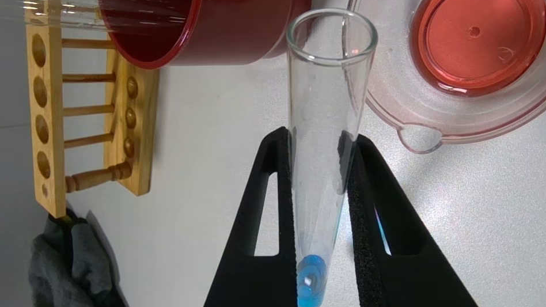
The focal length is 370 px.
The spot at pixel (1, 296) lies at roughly 22 inches from the camera.
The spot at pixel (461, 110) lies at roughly 7 inches from the camera.
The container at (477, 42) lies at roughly 6 inches from the camera.
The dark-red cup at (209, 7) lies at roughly 6 inches from the camera.
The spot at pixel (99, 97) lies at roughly 16 inches from the camera.
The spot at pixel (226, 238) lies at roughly 12 inches from the camera.
